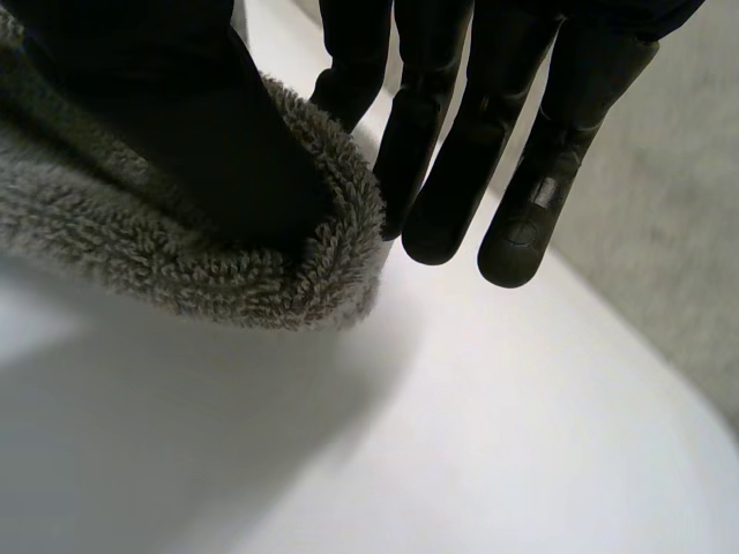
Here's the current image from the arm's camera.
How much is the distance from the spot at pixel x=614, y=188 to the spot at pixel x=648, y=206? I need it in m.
The spot at pixel x=614, y=188 and the spot at pixel x=648, y=206 sit about 0.045 m from each other.
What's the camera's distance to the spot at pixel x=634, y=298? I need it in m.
The spot at pixel x=634, y=298 sits 0.605 m from the camera.
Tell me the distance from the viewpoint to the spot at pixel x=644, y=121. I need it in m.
Measured from the camera, the spot at pixel x=644, y=121 is 0.550 m away.
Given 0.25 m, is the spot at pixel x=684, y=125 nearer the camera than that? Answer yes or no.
No
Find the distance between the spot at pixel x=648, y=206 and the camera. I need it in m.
The spot at pixel x=648, y=206 appears at a camera distance of 0.571 m.
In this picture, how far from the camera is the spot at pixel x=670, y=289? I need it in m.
Relative to the camera, the spot at pixel x=670, y=289 sits at a depth of 0.583 m.
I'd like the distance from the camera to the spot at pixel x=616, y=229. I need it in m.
The spot at pixel x=616, y=229 is at a depth of 0.593 m.
